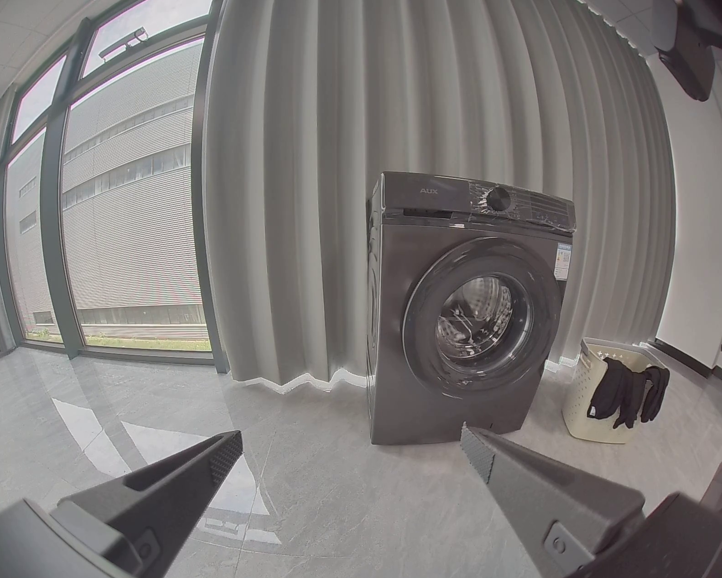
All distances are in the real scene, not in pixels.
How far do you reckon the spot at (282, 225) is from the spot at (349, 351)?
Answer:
24.9 inches
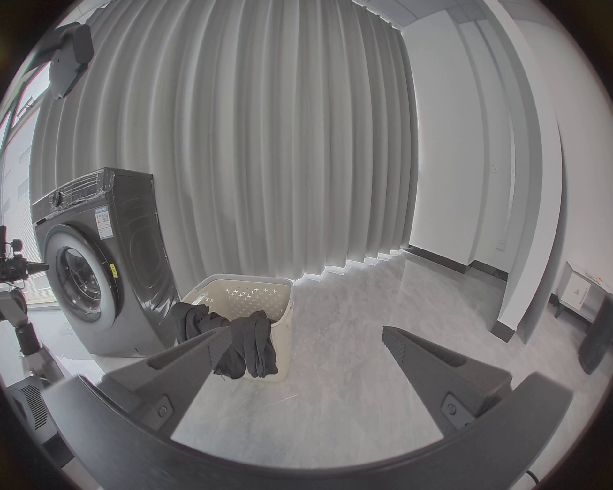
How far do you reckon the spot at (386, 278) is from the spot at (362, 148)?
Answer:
42.0 inches
